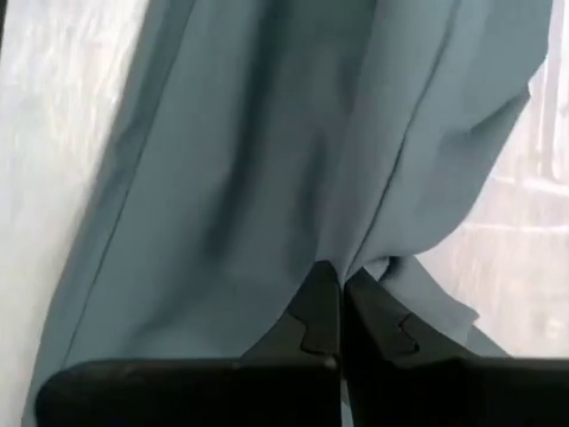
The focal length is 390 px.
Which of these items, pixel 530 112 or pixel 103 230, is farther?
pixel 530 112

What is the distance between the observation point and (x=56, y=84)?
231mm

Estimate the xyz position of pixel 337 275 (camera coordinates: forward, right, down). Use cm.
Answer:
(9.2, 1.3, 1.5)

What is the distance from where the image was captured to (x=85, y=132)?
0.237m

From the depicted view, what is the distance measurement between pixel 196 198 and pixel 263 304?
82 millimetres

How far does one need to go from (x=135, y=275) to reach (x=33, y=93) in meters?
0.122

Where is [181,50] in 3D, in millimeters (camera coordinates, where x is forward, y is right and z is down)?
(246, -65, -104)

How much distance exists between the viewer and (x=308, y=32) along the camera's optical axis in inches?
10.35

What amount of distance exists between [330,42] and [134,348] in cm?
23.7

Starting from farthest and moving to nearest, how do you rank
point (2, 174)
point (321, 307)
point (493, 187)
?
1. point (493, 187)
2. point (2, 174)
3. point (321, 307)

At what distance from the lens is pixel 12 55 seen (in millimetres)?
224

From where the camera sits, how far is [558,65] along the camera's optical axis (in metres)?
0.361

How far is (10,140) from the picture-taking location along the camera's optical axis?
0.224 metres

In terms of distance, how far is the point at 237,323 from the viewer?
253 millimetres

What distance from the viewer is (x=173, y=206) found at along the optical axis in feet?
0.802

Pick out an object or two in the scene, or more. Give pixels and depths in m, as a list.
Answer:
- garment [261,154]: 0.258 m

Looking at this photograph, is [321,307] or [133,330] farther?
[133,330]

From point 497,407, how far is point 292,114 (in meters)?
0.241
